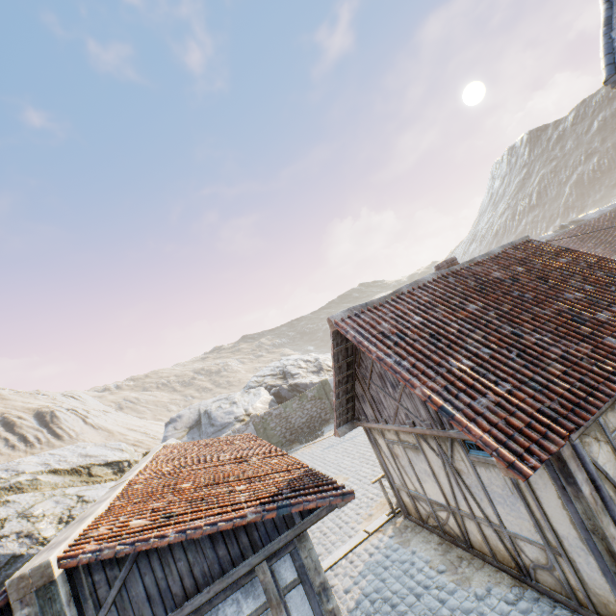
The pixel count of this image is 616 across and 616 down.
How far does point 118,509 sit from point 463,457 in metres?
6.60

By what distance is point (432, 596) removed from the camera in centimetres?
631

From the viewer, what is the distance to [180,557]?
4348 millimetres

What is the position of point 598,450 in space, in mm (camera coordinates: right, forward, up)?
(4207, 4465, -2072)

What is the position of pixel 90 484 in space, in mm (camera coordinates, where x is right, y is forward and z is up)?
(-12046, 17094, -9802)

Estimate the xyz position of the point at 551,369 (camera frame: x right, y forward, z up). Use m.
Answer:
(4.21, 5.31, -1.05)

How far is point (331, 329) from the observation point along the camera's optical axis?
707cm

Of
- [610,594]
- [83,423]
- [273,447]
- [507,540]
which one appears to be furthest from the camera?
[83,423]

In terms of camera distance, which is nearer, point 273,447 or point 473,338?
point 473,338

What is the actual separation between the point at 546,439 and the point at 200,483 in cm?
650

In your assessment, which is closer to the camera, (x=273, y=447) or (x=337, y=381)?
(x=337, y=381)

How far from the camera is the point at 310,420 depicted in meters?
24.8

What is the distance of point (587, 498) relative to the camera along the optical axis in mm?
4184

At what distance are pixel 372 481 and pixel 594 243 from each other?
1036 inches

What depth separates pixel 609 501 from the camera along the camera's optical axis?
421 cm

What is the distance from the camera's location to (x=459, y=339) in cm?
614

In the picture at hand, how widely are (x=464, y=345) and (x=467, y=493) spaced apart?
10.3ft

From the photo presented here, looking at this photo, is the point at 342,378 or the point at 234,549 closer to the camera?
the point at 234,549

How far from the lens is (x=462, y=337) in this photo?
20.1 feet

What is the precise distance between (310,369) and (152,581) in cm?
3073

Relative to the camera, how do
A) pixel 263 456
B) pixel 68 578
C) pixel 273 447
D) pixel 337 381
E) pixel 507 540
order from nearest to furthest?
pixel 68 578 → pixel 507 540 → pixel 337 381 → pixel 263 456 → pixel 273 447

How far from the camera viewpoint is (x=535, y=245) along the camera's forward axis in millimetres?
9531

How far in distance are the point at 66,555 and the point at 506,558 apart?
7.41 m
